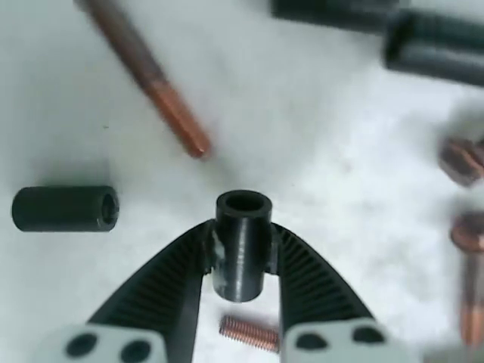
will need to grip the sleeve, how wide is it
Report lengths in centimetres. To grasp the sleeve, the gripper must open about 2.5 centimetres.
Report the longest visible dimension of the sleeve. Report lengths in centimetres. The longest measurement of the sleeve is around 3.8 centimetres.
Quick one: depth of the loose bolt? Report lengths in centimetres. The depth of the loose bolt is 10.4 centimetres.
